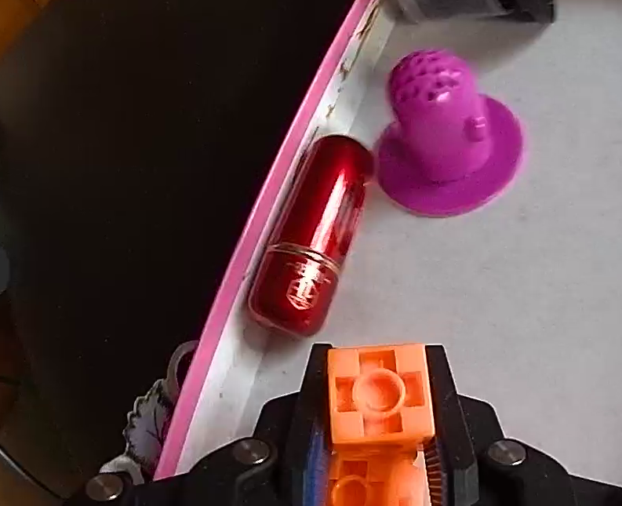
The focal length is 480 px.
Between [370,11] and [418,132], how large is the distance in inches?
3.50

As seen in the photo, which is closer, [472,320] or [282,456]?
[282,456]

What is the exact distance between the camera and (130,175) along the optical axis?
0.861 feet

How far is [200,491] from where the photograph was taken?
71mm

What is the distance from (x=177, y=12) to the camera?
339 millimetres

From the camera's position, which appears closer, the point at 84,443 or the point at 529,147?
the point at 529,147

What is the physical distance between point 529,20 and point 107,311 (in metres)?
0.240

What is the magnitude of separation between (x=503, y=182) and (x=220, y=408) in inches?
4.82

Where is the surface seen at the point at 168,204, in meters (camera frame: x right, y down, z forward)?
(-0.072, -0.024, 0.235)

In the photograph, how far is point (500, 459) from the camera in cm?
7.4

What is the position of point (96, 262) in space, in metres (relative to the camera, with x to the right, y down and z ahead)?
(-0.116, 0.006, 0.243)

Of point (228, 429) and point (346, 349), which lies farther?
point (228, 429)

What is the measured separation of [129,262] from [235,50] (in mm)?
141

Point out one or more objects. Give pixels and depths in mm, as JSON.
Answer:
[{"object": "orange blocks", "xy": [367, 477], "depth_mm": 97}, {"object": "red capsule", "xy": [312, 237], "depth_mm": 156}]

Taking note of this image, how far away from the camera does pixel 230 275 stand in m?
0.154

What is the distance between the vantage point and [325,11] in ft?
0.835

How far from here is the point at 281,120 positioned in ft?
0.739

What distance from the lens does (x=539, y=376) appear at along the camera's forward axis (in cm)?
12.6
